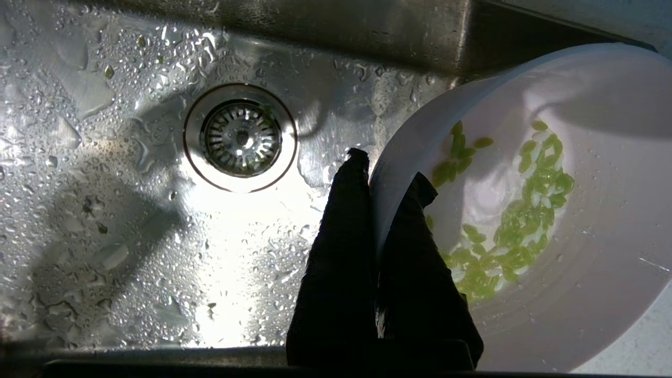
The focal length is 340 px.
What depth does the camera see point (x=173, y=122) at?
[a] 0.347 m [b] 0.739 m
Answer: [a] 0.347 m
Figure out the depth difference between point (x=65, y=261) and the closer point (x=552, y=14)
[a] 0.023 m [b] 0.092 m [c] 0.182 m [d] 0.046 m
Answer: [c] 0.182 m
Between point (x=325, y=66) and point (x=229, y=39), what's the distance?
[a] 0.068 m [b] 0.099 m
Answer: [b] 0.099 m
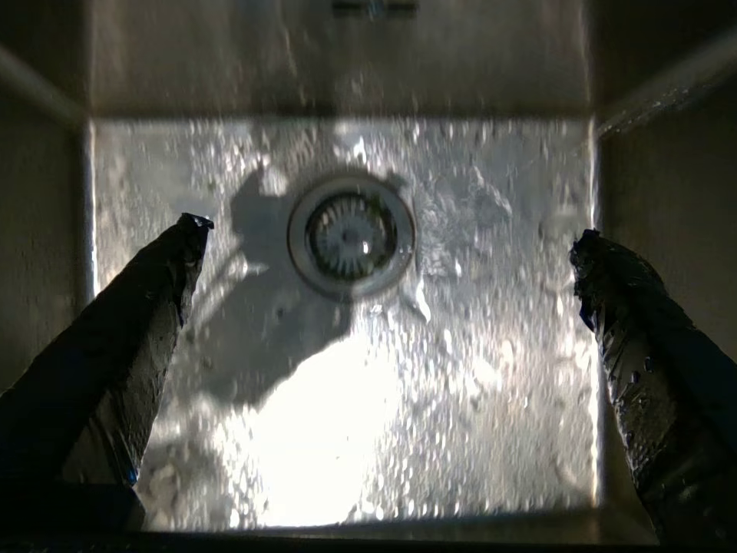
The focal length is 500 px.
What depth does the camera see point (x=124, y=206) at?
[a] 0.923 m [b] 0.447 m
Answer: [b] 0.447 m
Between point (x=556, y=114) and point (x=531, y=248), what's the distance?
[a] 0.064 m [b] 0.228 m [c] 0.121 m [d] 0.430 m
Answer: [c] 0.121 m
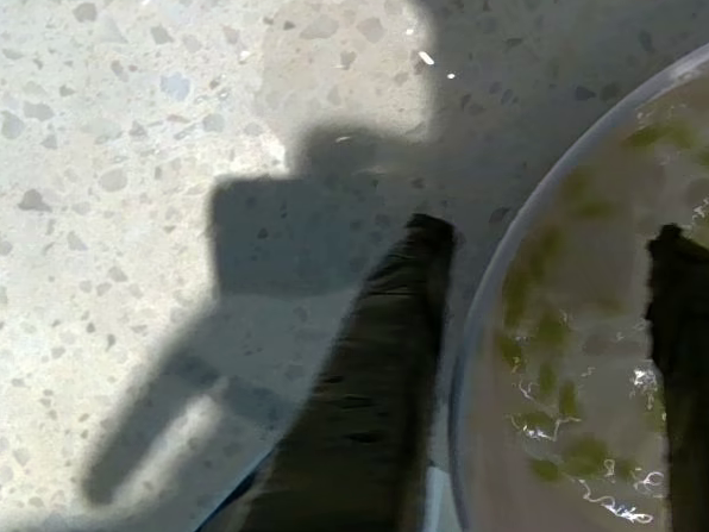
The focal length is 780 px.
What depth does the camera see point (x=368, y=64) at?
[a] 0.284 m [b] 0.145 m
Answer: [b] 0.145 m
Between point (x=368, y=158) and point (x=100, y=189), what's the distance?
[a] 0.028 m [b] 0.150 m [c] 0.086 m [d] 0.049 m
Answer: [d] 0.049 m
